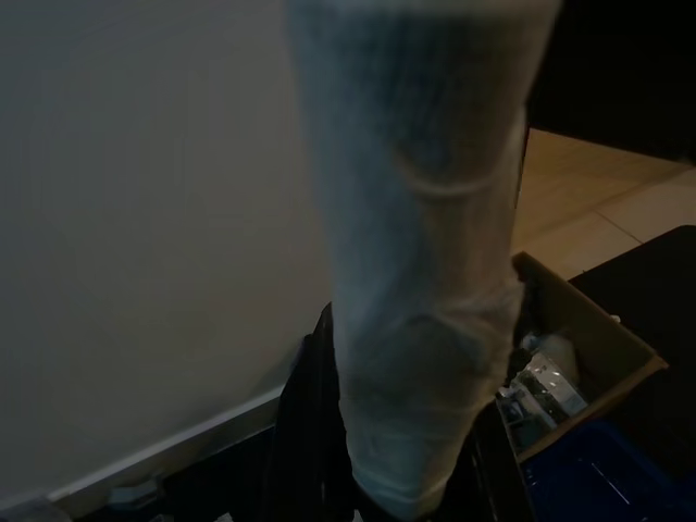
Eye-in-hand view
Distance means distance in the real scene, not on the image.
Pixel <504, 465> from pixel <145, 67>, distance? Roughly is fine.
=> Around 16 inches.
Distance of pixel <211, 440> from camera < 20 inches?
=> No
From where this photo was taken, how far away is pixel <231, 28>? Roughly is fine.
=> Estimated at 15 inches.
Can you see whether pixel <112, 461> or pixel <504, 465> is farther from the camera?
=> It's pixel <112, 461>.
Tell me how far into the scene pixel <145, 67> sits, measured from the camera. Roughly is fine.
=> That's 15 inches.
